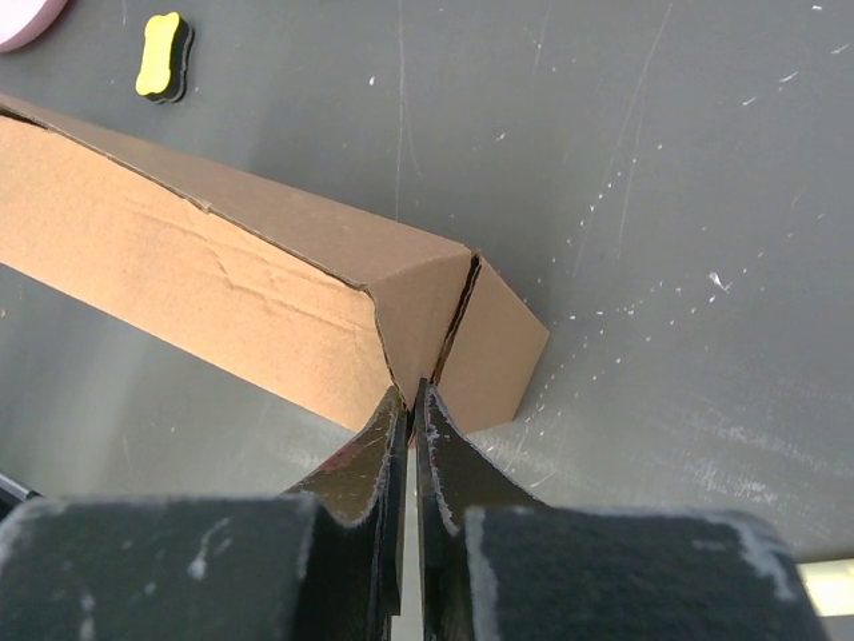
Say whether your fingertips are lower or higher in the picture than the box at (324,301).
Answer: Lower
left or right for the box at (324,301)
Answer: Left
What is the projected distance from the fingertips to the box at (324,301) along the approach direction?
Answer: 2.7 cm
